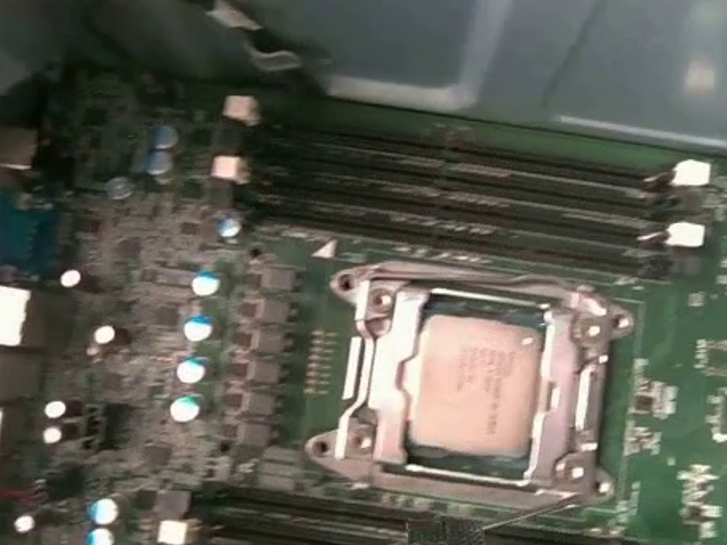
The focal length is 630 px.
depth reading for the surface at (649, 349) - 212 mm
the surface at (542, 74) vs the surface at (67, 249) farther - the surface at (67, 249)
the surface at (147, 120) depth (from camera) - 233 mm
